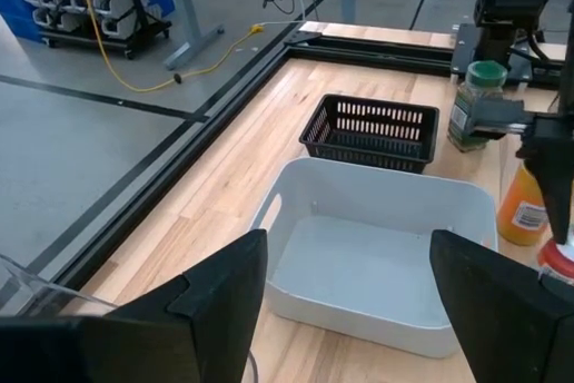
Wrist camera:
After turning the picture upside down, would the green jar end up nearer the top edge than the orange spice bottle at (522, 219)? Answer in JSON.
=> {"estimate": "no"}
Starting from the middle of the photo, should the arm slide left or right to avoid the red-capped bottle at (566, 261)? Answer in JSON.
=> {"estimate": "left"}
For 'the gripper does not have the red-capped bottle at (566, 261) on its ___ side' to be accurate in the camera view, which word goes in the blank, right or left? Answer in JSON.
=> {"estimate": "left"}
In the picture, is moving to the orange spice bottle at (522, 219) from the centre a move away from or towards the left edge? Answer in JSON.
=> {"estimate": "away from"}
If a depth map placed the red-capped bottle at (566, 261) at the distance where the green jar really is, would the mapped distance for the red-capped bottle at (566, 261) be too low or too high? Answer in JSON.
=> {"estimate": "too high"}
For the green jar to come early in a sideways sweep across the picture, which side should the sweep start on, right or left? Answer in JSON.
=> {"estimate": "right"}
